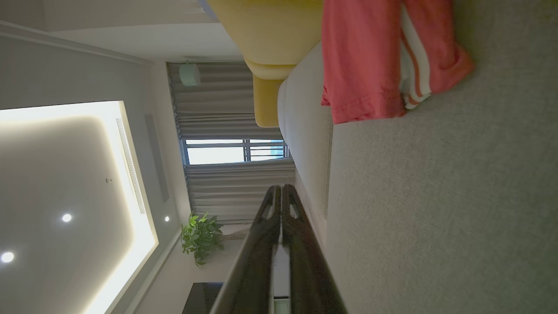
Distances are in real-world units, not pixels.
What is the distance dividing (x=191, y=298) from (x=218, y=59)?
3.352 metres

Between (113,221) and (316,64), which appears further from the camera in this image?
(113,221)

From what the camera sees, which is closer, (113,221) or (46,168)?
(46,168)

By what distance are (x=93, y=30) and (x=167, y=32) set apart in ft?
1.713

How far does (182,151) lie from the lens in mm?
3783

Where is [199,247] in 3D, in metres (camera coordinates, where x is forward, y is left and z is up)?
(3.309, 1.243, -1.142)

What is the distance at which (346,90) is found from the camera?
21.2 cm

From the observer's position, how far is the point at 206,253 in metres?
3.412

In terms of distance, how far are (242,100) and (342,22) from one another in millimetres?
3586

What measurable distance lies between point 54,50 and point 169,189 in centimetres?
259.3

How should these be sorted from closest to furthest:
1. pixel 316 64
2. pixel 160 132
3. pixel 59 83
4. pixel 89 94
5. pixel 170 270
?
pixel 316 64, pixel 59 83, pixel 89 94, pixel 170 270, pixel 160 132

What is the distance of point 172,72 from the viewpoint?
336.4 cm

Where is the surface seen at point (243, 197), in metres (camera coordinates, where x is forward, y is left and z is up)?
(4.150, 0.698, -0.459)

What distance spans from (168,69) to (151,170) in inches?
63.65

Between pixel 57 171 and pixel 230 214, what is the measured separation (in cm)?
268.4

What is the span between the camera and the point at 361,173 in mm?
250

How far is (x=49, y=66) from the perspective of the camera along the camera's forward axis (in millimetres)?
1719

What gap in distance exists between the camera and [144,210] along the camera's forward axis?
3166mm

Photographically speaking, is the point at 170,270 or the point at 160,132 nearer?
the point at 170,270

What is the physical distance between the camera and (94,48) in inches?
81.76

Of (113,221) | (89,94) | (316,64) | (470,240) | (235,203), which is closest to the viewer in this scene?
(470,240)

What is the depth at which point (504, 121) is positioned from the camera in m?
0.101

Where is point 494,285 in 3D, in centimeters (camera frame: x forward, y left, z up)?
(10.8, -11.5, -6.0)
